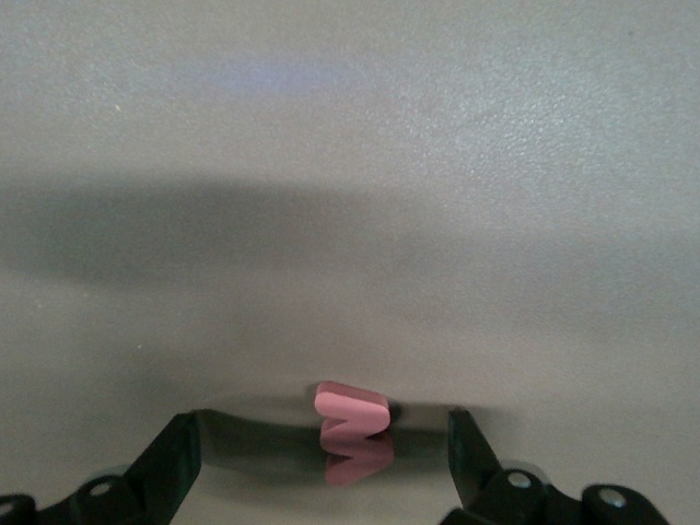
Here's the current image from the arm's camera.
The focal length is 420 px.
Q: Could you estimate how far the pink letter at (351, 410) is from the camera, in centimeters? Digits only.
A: 13.9
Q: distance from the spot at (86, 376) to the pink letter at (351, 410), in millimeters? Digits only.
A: 92
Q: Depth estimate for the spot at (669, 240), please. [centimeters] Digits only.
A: 13.3
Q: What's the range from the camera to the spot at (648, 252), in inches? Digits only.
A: 5.3
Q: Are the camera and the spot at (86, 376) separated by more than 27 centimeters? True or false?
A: false
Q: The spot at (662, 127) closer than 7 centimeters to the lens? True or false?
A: false
